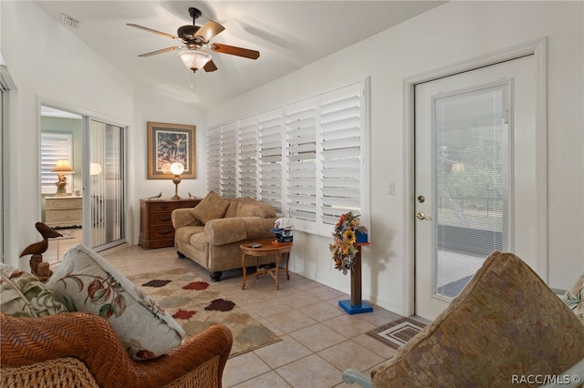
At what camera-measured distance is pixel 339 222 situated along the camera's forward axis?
3.11 m

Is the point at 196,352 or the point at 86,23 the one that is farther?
the point at 86,23

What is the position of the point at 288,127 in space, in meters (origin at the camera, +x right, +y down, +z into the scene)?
(-0.04, -0.85, 4.29)

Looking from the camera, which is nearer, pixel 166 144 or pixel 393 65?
pixel 393 65

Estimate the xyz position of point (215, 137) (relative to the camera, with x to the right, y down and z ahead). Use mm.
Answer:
(-1426, -1050, 6227)

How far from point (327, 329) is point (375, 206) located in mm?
1216

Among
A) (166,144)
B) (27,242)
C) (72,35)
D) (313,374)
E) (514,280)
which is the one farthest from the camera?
(166,144)

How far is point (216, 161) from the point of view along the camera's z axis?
6242 mm

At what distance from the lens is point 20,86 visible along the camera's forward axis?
10.4ft

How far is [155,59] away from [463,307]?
15.3 feet

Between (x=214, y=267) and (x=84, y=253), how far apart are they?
296 centimetres

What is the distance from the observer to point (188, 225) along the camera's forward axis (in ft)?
16.4

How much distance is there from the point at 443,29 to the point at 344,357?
8.43 feet

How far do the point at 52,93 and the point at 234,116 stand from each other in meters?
2.56

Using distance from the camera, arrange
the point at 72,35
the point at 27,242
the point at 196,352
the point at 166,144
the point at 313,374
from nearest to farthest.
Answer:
1. the point at 196,352
2. the point at 313,374
3. the point at 27,242
4. the point at 72,35
5. the point at 166,144

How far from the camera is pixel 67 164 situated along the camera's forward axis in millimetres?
6941

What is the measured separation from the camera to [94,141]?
488 centimetres

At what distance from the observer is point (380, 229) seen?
3.16 meters

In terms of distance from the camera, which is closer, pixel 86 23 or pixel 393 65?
pixel 393 65

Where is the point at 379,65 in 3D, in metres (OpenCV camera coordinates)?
(0.82, -1.22, 3.13)

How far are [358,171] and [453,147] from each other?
96 cm

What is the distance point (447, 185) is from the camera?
8.79 ft

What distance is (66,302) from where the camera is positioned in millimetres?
927
